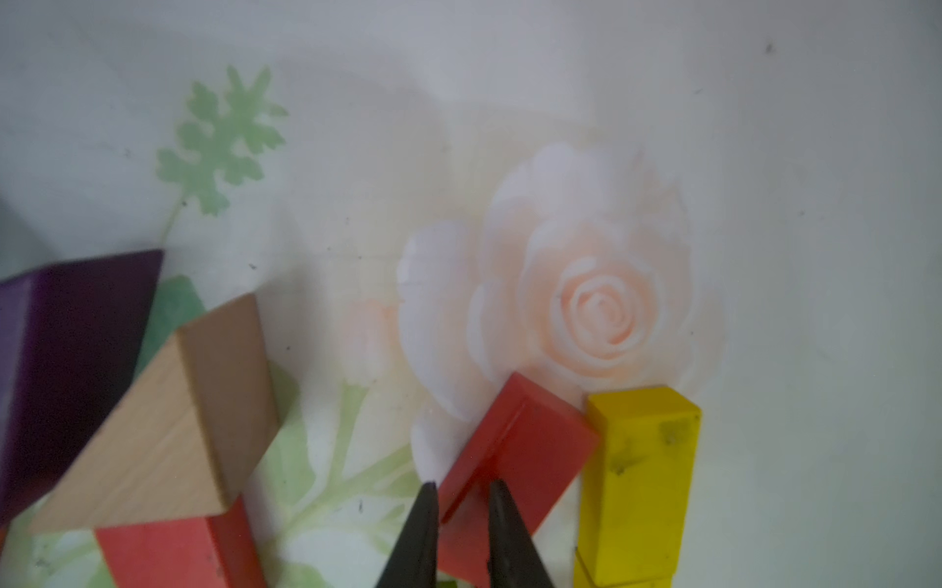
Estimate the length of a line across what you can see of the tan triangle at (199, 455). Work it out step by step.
True size: about 3.1 cm
Edges: (123, 398), (242, 488)
Size in the image = sqrt((242 - 123)^2 + (488 - 398)^2) = 149 px
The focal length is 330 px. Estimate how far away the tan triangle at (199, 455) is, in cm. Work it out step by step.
Distance = focal length * true size / size in the image = 330 * 3.1 / 149 = 6.9 cm
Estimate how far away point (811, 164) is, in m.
0.10
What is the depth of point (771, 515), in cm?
13.2
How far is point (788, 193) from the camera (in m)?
0.10
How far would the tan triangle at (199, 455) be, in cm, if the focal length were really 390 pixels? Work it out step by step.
Distance = focal length * true size / size in the image = 390 * 3.1 / 149 = 8.1 cm
